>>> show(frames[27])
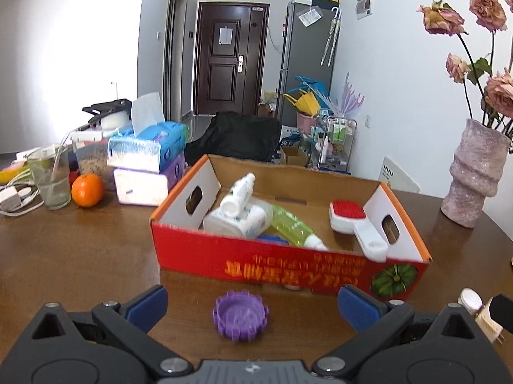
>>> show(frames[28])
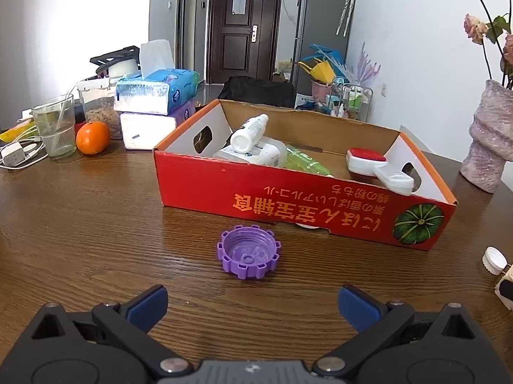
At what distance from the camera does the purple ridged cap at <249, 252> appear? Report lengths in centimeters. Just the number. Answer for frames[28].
24.3

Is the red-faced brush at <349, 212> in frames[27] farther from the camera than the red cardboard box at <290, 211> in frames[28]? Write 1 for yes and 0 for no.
1

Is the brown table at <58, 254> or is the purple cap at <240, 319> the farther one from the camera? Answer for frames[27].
brown table

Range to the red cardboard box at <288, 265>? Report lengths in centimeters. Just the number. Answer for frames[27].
28.6

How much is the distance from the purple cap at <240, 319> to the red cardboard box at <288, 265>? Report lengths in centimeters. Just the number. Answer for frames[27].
7.7

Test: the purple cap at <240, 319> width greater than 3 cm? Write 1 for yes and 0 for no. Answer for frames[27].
1

